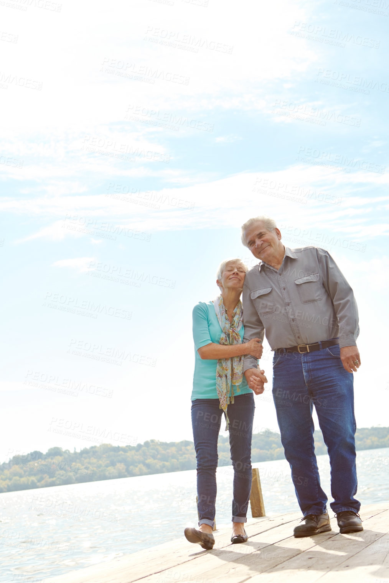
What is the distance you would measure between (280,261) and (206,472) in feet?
5.32

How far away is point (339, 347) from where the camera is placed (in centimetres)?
390

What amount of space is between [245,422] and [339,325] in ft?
3.17

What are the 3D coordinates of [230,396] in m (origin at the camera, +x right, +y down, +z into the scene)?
(0.26, 0.76, 4.04)

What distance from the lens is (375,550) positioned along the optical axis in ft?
9.42

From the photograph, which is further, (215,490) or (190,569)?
(215,490)

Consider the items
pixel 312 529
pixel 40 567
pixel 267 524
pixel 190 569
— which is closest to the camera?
pixel 190 569

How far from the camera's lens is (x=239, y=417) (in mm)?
4065

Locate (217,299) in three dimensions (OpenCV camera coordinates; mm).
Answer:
(177, 61, 4381)

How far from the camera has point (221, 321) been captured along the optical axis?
14.0 ft

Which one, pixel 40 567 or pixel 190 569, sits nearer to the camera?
pixel 190 569

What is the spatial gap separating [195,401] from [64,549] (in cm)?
1671

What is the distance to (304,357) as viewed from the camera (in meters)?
3.94

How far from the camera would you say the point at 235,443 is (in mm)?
4118

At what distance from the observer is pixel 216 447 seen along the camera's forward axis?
4092mm

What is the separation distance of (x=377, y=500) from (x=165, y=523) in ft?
27.5

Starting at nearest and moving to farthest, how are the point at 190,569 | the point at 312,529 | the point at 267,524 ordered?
1. the point at 190,569
2. the point at 312,529
3. the point at 267,524

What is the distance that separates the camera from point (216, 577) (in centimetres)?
274

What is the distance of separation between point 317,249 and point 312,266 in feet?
0.47

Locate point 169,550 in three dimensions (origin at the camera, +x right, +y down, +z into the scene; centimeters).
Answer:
(-18, 189, 407)

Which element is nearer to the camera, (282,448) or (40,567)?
(282,448)

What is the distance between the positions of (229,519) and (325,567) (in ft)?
56.8

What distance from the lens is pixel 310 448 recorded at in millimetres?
3941
